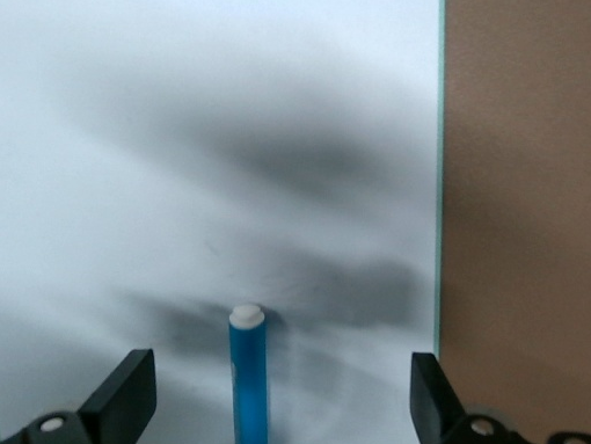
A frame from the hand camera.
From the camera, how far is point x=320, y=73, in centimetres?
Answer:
About 17.3 centimetres from the camera.
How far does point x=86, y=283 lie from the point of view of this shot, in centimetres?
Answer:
Roughly 20.5 centimetres.
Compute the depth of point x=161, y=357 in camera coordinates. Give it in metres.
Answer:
Point x=161, y=357 sits about 0.213 metres away.
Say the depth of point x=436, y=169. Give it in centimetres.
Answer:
Roughly 18.1 centimetres.
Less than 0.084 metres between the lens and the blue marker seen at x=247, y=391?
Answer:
No.
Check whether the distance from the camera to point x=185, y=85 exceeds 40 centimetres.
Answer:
No.
